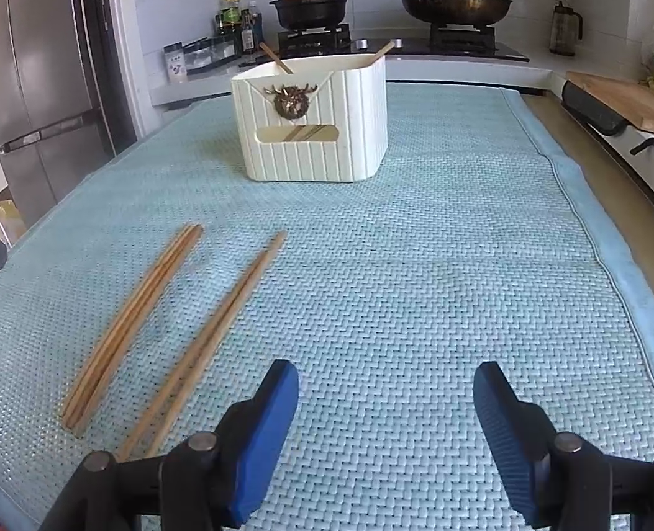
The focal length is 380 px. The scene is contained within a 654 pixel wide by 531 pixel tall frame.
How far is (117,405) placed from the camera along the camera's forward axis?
0.210 meters

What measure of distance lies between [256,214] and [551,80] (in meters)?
0.695

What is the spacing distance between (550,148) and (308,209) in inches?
13.77

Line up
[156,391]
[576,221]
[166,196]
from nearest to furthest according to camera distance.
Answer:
[156,391], [576,221], [166,196]

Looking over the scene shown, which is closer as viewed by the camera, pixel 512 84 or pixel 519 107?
pixel 519 107

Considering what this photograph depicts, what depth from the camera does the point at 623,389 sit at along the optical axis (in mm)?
166

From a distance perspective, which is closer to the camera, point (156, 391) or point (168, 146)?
point (156, 391)

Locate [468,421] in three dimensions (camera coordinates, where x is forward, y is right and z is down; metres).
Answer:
(0.179, 0.072, 0.083)

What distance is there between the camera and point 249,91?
0.368 meters

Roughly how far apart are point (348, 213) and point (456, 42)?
0.823 meters

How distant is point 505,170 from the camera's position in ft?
1.288

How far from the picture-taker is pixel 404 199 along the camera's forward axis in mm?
362

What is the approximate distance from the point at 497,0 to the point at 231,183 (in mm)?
840

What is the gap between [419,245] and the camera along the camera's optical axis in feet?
1.003

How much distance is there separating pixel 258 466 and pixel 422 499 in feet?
0.370

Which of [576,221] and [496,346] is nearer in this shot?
[496,346]

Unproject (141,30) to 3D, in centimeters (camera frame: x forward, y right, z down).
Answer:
(80.0, -53.0, -62.4)

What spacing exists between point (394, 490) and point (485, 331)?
0.118 metres

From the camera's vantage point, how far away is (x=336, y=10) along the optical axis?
0.926m

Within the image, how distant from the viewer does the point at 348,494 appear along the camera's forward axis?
0.519 feet

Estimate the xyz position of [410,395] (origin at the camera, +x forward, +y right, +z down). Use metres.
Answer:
(0.198, 0.045, 0.072)

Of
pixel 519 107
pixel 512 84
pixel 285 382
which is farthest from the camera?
pixel 512 84

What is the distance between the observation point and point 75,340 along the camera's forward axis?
0.265 m
